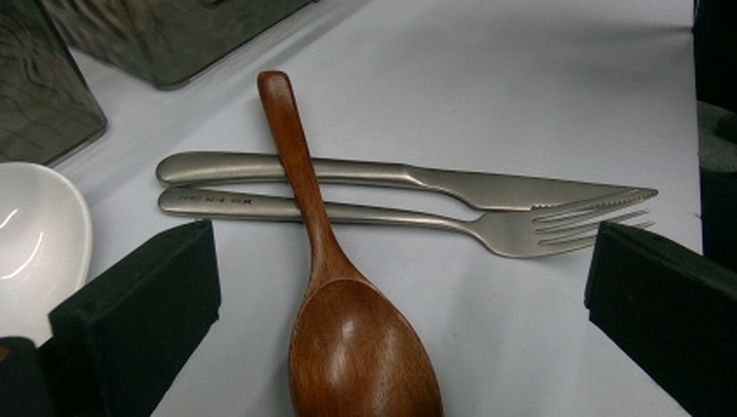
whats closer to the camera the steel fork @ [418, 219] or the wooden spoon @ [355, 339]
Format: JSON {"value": "wooden spoon"}
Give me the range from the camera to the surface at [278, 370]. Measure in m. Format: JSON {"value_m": 0.119}
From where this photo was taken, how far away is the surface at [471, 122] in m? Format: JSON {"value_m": 0.207}
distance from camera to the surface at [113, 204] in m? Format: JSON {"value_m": 0.153}
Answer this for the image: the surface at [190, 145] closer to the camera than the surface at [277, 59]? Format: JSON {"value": true}
